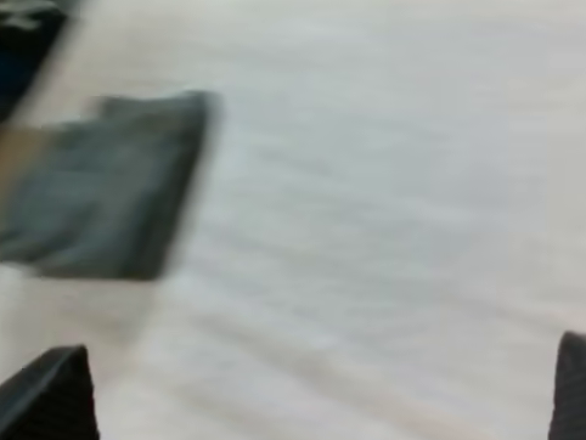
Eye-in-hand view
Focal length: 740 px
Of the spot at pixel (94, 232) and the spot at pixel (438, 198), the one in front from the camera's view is the spot at pixel (438, 198).
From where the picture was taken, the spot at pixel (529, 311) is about 0.39 m away.
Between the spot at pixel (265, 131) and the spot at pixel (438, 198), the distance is 0.16 m.
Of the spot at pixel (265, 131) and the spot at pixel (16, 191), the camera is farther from the spot at pixel (16, 191).
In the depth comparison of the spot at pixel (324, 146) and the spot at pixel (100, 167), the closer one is the spot at pixel (324, 146).
